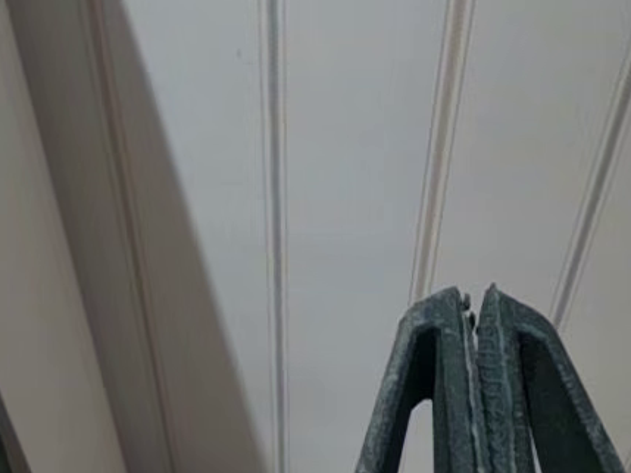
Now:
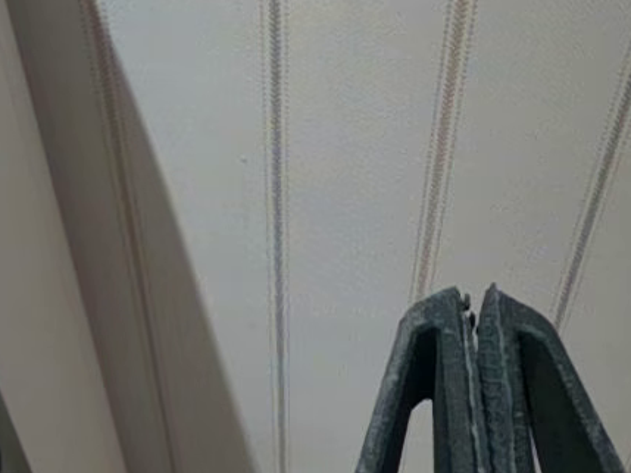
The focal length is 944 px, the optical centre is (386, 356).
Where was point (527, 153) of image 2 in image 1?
[554, 34]
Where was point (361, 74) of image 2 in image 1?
out of view
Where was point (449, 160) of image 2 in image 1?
[466, 45]
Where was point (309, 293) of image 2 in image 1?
[310, 211]
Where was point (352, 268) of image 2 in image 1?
[357, 179]
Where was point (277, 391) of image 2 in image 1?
[274, 329]
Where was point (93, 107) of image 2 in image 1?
out of view
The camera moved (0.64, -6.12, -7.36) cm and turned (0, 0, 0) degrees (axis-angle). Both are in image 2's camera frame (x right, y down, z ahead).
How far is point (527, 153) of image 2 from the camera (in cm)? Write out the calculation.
Match in image 1: (554, 34)
Lens distortion: small
Corrected for the turn = (554, 34) rotated by (0, 0, 0) degrees = (554, 34)
Disparity in y = 34 - 153 = -119 px
Pixels from centre = 34 - 356 = -322 px
Depth = (focal length * move down - pixels from centre * move ahead) / disparity = (944 * (-6.12) - (-322) * (-7.36)) / (-119) = (-5777.28 - 2369.92) / (-119) = -8147.2 / (-119) = 68.5 cm
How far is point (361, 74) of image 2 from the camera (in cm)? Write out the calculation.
Match in image 1: out of view, so can't triangulate
Depth ≈ 64.6 cm
